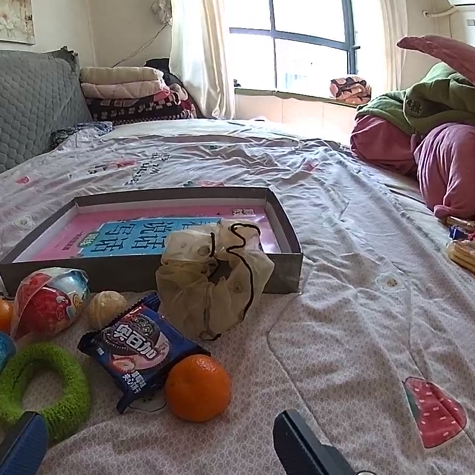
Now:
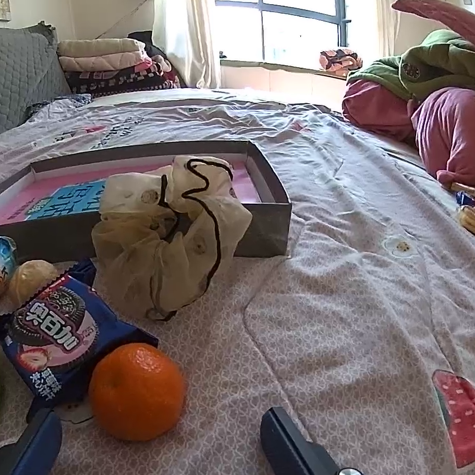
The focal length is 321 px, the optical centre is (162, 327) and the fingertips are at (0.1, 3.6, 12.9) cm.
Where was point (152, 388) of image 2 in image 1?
[214, 383]
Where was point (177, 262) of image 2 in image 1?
[222, 299]
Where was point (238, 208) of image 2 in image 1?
[265, 259]
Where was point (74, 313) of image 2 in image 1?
[152, 333]
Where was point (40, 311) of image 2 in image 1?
[125, 331]
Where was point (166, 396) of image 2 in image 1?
[221, 389]
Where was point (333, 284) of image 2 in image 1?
[332, 315]
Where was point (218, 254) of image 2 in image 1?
[251, 294]
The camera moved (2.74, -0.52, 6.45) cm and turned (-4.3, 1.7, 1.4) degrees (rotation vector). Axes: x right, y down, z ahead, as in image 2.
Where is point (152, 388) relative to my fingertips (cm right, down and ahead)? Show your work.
Same point in image 1: (214, 383)
Lens distortion: small
Corrected for the turn = (214, 383) rotated by (4.3, -1.7, -1.4) degrees = (205, 357)
Parallax in x = 205 - 152 = 53 px
Pixels from centre = 205 - 162 = 43 px
Depth = (focal length * move right - pixels from centre * move ahead) / parallax = (321 * 2.74 - 43 * 6.45) / 53 = (879.54 - 277.35) / 53 = 602.19 / 53 = 11.4 cm
Right of the camera = (x - centre x) * depth / focal length = (152 - 162) * 11.4 / 321 = -0.4 cm
Down from the camera = (y - centre y) * depth / focal length = (388 - 327) * 11.4 / 321 = 2.2 cm
Offset = (right, down, depth) - fingertips = (-0.4, 2.2, 11.4) - (0.1, 3.6, 12.9) = (-0.5, -1.4, -1.5) cm
Would closing now pinch that exact spot? maybe
